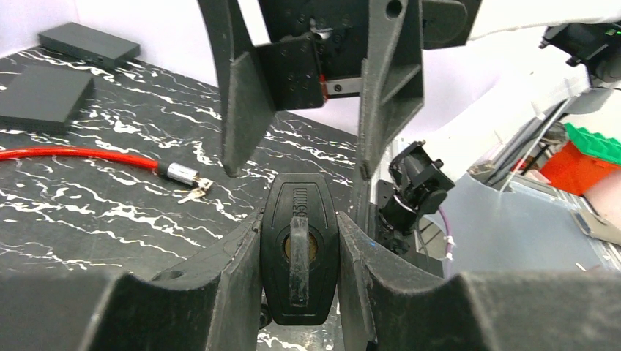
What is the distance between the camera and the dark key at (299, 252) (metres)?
0.104m

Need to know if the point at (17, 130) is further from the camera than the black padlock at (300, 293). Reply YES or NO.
YES

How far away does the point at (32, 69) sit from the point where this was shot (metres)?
0.550m

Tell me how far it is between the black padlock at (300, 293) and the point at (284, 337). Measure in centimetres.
30.0cm

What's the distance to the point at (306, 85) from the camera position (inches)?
8.1in

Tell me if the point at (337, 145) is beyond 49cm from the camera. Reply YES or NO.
YES

